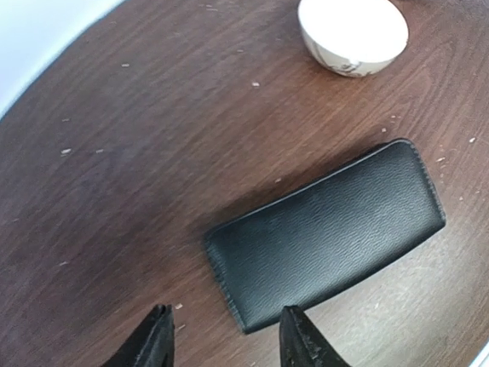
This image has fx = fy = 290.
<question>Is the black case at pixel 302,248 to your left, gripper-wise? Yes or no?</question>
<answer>no</answer>
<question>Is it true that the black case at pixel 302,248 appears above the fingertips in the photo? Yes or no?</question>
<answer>yes</answer>
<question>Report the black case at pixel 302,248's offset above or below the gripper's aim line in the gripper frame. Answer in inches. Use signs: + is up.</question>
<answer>-3</answer>
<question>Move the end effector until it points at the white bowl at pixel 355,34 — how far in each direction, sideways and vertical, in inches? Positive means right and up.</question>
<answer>(+5, +4)</answer>
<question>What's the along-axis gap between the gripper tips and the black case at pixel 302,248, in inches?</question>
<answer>5</answer>
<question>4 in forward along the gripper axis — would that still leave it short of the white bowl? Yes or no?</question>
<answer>yes</answer>
